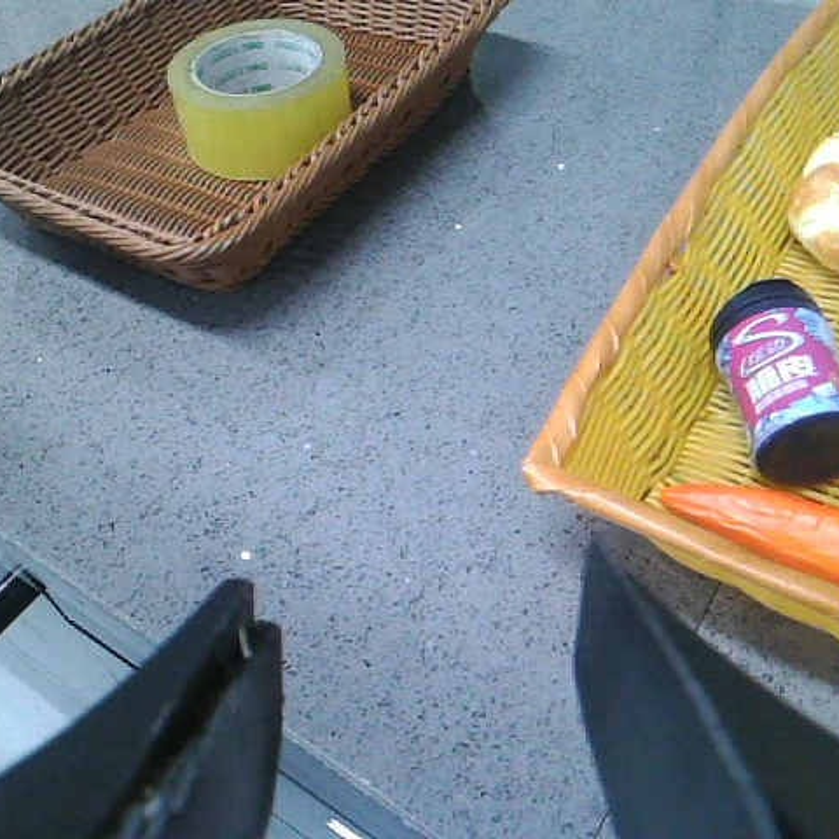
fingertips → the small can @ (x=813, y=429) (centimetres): 26.7
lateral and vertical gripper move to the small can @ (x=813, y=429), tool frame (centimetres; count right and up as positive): (15.3, -5.7)
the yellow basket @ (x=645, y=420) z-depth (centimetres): 36.3
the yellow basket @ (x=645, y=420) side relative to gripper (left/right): right
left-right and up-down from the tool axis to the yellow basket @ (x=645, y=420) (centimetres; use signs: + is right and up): (9.7, -6.5)
